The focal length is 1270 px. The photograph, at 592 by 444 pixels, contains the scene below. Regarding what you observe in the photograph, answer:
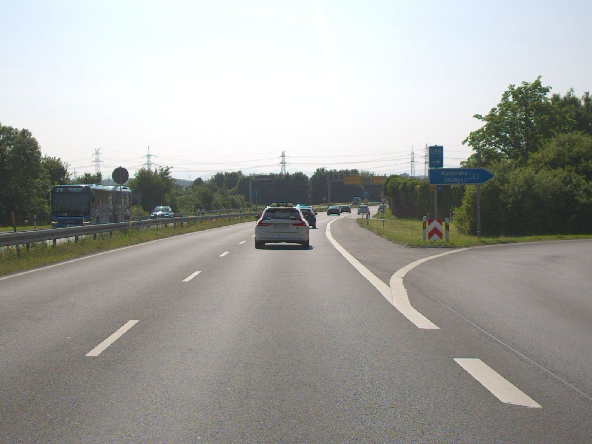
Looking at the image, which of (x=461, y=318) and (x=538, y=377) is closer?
(x=538, y=377)

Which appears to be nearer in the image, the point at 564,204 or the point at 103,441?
the point at 103,441

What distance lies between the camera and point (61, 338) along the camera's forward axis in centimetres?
1426

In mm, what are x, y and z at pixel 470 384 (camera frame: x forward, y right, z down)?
(10764, 1480, 1373)

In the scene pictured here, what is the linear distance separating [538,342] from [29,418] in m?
6.98

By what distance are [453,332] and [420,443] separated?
725 cm

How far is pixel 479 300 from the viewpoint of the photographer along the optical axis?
20.3 m

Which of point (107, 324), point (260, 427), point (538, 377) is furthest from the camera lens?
point (107, 324)

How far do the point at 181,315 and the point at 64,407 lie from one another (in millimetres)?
7772

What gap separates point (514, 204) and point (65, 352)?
52913mm

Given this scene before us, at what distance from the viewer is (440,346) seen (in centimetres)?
1376

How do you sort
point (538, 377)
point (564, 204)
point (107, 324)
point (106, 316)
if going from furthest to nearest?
point (564, 204) → point (106, 316) → point (107, 324) → point (538, 377)

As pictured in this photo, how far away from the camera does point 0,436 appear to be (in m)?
8.21

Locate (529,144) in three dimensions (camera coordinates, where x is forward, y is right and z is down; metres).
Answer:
(73.83, 13.59, -4.51)

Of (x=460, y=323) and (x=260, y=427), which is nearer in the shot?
(x=260, y=427)

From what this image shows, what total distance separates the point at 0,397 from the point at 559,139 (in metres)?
66.6

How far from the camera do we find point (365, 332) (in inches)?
598

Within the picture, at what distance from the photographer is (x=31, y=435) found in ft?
27.1

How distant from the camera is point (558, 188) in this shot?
208 feet

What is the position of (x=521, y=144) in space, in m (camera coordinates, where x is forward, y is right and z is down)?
(75.34, 13.37, -4.59)

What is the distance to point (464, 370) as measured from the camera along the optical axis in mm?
11776

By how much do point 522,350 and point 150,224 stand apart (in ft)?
147

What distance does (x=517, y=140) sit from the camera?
74286 millimetres
